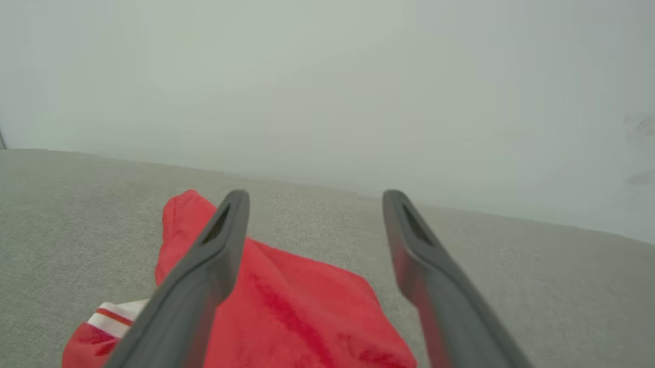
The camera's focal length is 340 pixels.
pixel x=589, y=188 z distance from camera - 58 centimetres.
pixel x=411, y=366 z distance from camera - 21 centimetres.
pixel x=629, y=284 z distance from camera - 34 centimetres.
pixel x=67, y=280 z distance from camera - 28 centimetres.
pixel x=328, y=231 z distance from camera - 37 centimetres.
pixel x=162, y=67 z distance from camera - 64 centimetres.
